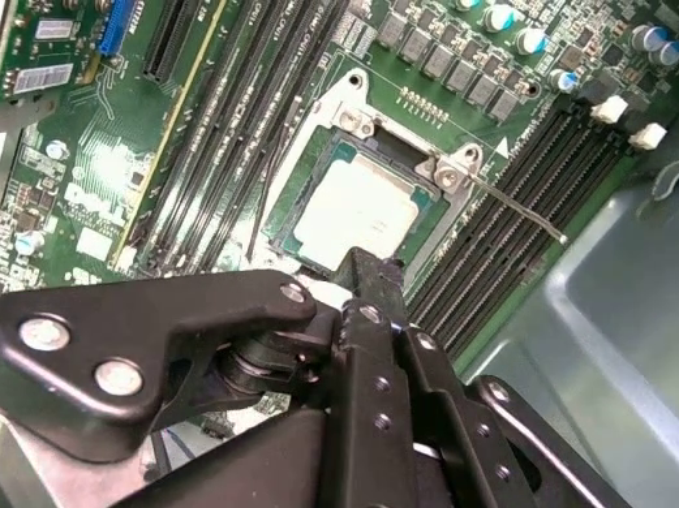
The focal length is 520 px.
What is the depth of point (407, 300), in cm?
24.4
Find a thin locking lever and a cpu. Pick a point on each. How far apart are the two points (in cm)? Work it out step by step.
Thin locking lever: at (536, 218), depth ≈ 22.0 cm
Cpu: at (356, 212), depth ≈ 21.5 cm
Difference in the image plane ≈ 7.7 cm
Depth difference = 22.0 - 21.5 = 0.5 cm
Distance = √(difference in the image plane² + depth difference²) = √(7.7² + 0.5²) = 7.7 cm
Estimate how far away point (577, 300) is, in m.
0.220
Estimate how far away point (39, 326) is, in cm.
6.9
